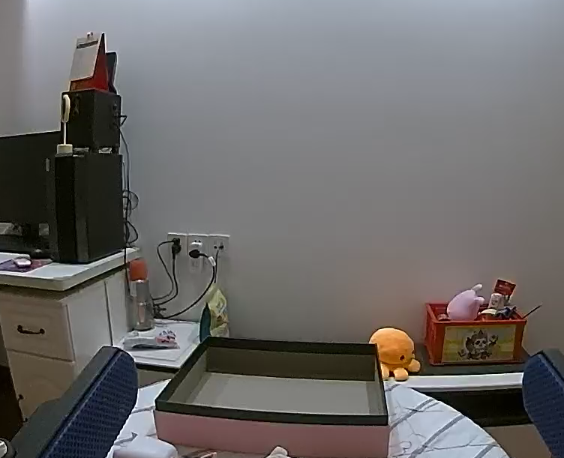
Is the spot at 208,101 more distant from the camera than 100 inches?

no

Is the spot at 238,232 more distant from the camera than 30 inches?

yes

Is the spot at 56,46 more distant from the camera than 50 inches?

yes

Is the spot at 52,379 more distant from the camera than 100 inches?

no

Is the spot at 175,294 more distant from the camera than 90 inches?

no

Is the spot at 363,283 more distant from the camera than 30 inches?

yes

